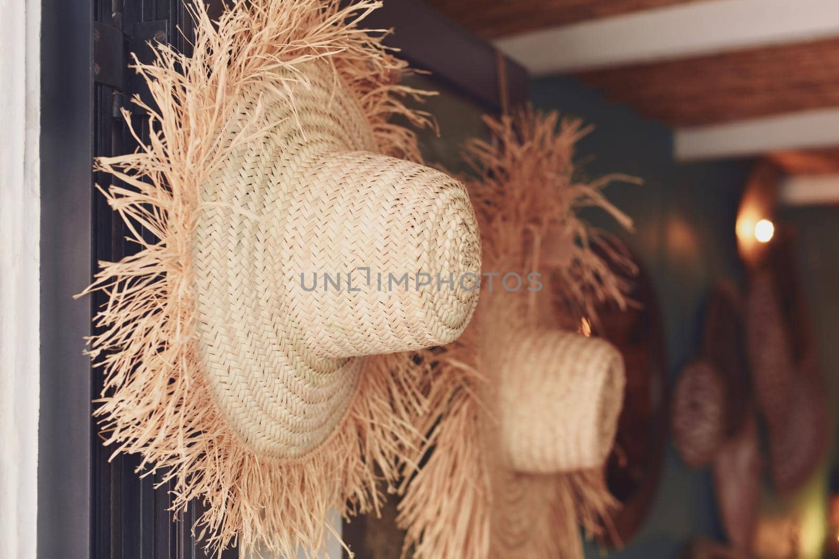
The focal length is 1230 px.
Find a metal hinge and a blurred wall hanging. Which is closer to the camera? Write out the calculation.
Metal hinge: pixel (121, 58), depth ≈ 104.4 cm
Blurred wall hanging: pixel (637, 405), depth ≈ 238.9 cm
Compare the depths: 104.4 < 238.9
Answer: metal hinge
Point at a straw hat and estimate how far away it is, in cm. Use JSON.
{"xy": [556, 402], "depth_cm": 141.5}
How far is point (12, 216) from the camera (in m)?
1.016
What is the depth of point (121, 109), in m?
1.032
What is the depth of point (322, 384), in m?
1.109
